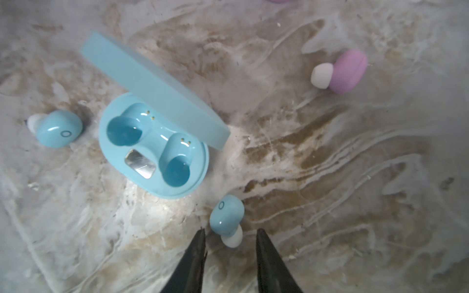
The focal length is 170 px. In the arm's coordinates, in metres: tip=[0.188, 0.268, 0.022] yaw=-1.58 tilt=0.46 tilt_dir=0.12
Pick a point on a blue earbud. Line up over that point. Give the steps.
Blue earbud: at (226, 215)
Spot straight below the gripper: (228, 238)
Error right in the picture ≈ 0.000 m
Error up in the picture ≈ 0.014 m
Picture right, in the arm's axes = (cos(yaw), sin(yaw)) = (cos(-1.58), sin(-1.58)) = (-0.009, -1.000)
Picture up, in the arm's axes = (-sin(yaw), cos(yaw)) = (1.000, -0.009)
Move = error right × picture right + error up × picture up = 0.000 × (-0.009, -1.000) + 0.014 × (1.000, -0.009) = (0.014, 0.000) m
Target = tip + move = (0.188, 0.268) + (0.014, 0.000) = (0.202, 0.268) m
Distance to move = √(0.014² + 0.000²) = 0.014 m
Lined up to begin with (within 0.02 m)? 0.014 < 0.02, so yes
